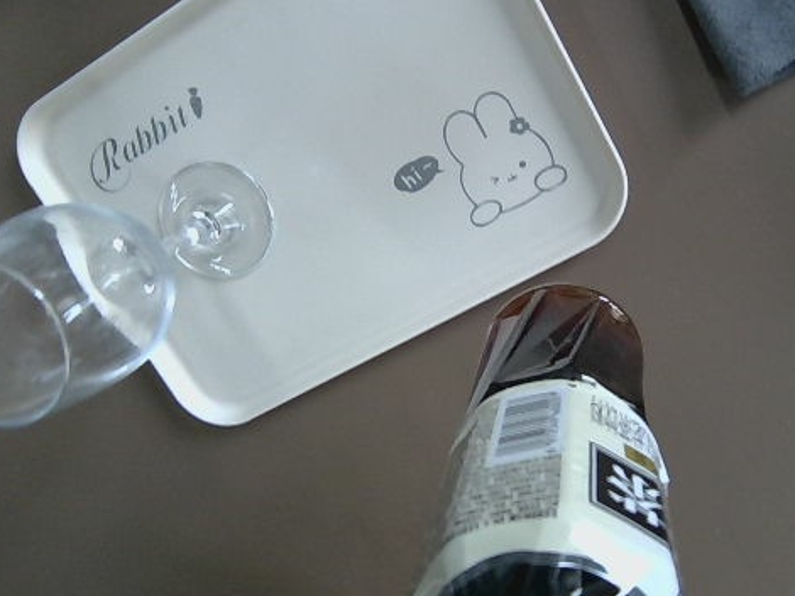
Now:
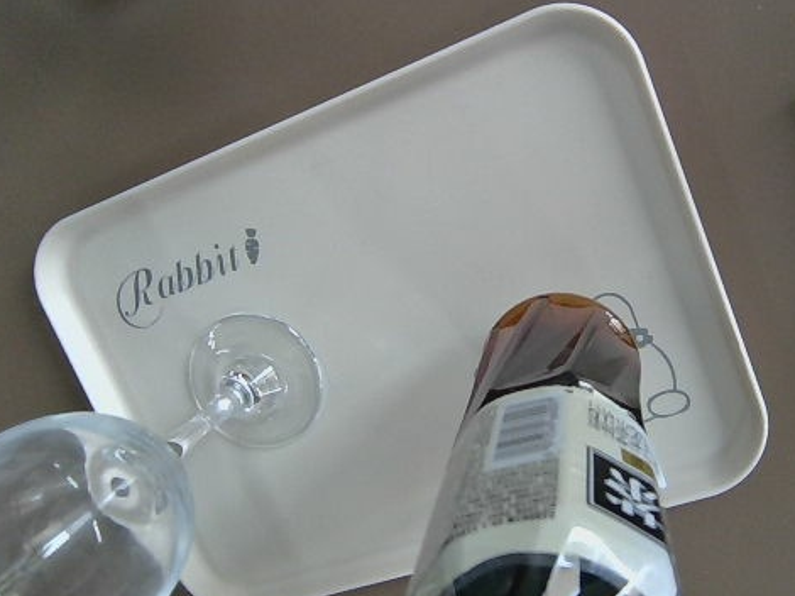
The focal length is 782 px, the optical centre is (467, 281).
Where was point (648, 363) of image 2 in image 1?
[528, 146]
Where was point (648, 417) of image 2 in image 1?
[536, 191]
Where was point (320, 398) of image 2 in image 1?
[271, 225]
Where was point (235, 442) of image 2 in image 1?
[207, 277]
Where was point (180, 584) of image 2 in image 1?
[181, 412]
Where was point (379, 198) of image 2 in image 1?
[292, 43]
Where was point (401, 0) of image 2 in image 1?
out of view
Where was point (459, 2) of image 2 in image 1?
out of view
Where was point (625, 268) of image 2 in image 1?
[497, 68]
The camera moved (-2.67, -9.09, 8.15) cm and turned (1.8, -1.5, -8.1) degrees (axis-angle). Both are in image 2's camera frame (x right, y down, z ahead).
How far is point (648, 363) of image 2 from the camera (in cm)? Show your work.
In image 1: (528, 146)
Lens distortion: small
Without the rotation = (528, 146) rotated by (-1.8, 1.5, 8.1) degrees = (565, 182)
Parallax in y = 182 - 363 = -181 px
Pixels from centre = 182 - 281 = -99 px
Depth = (focal length * move down - pixels from centre * move ahead) / parallax = (782 * (-9.09) - (-99) * 8.15) / (-181) = (-7108.38 - (-806.85)) / (-181) = -6301.53 / (-181) = 34.8 cm
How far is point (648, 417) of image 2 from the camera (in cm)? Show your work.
In image 1: (536, 191)
Lens distortion: small
Without the rotation = (536, 191) rotated by (-1.8, 1.5, 8.1) degrees = (567, 228)
Parallax in y = 228 - 417 = -189 px
Pixels from centre = 228 - 281 = -53 px
Depth = (focal length * move down - pixels from centre * move ahead) / parallax = (782 * (-9.09) - (-53) * 8.15) / (-189) = (-7108.38 - (-431.95)) / (-189) = -6676.43 / (-189) = 35.3 cm
